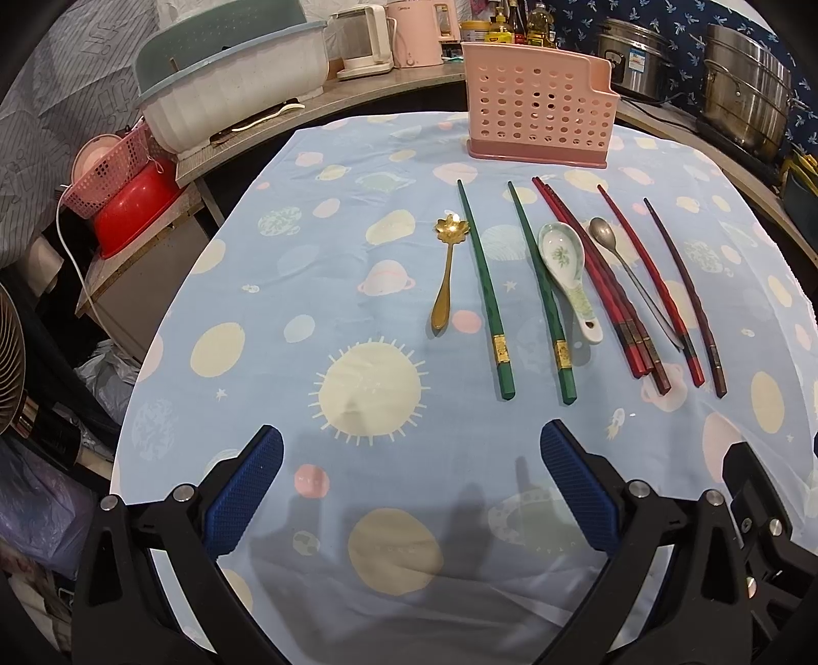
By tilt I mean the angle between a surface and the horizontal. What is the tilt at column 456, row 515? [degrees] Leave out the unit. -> 0
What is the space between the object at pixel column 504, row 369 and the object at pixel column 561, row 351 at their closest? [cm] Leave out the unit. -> 2.5
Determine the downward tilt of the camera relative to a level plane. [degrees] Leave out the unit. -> 55
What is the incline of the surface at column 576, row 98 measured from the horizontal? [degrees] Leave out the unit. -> 85
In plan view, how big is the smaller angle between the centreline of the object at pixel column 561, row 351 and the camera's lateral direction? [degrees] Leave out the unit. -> 87
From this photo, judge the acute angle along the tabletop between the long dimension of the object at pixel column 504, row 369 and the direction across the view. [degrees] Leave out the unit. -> 89
